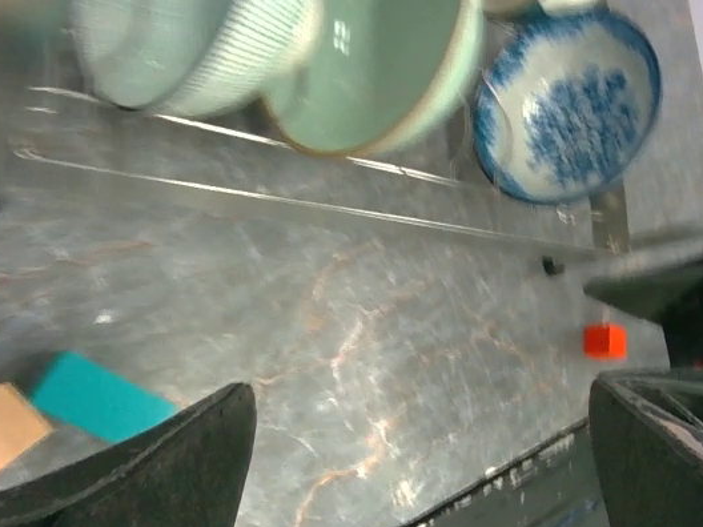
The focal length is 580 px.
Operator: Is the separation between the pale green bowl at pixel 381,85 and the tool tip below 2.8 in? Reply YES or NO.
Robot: NO
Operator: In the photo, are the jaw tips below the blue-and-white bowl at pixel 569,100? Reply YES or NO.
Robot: YES
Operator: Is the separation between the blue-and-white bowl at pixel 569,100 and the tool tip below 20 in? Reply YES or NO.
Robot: YES
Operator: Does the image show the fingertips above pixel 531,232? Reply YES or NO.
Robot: NO
